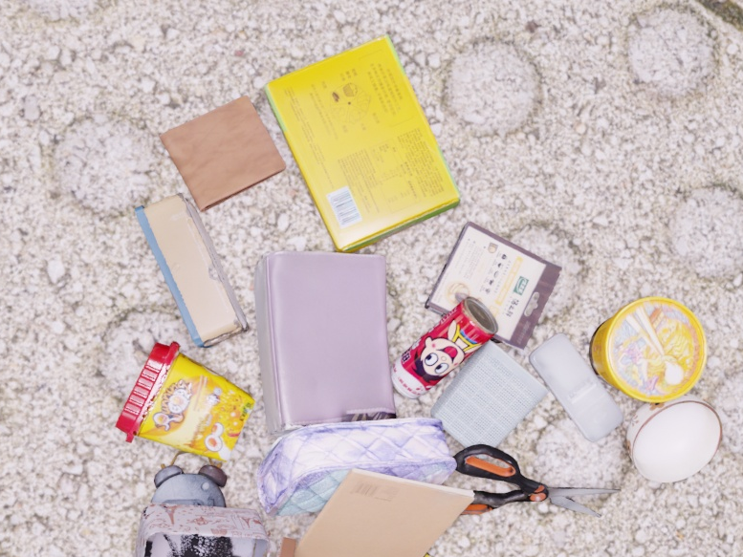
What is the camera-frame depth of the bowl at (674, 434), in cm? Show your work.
Opposite edges: (627, 439), (721, 439)
Physical size across the view ≈ 11.2 cm
Size in the image = 721 - 627 = 94 px
Focal length ≈ 880 px
Distance = focal length · physical size / size in the image = 880 · 11.2 / 94 = 104.9 cm
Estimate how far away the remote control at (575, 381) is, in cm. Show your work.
Opposite edges: (544, 341), (610, 432)
Physical size across the view ≈ 13.6 cm
Size in the image = √((610 - 544)² + (432 - 341)²) = 112 px
Distance = focal length · physical size / size in the image = 880 · 13.6 / 112 = 106.9 cm
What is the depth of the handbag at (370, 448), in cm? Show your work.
Opposite edges: (256, 480), (445, 436)
Physical size across the view ≈ 21.1 cm
Size in the image = √((445 - 256)² + (480 - 436)²) = 194 px
Distance = focal length · physical size / size in the image = 880 · 21.1 / 194 = 95.7 cm
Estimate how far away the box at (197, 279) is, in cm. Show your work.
Opposite edges: (161, 200), (223, 339)
Physical size across the view ≈ 17.2 cm
Size in the image = √((223 - 161)² + (339 - 200)²) = 152 px
Distance = focal length · physical size / size in the image = 880 · 17.2 / 152 = 99.6 cm
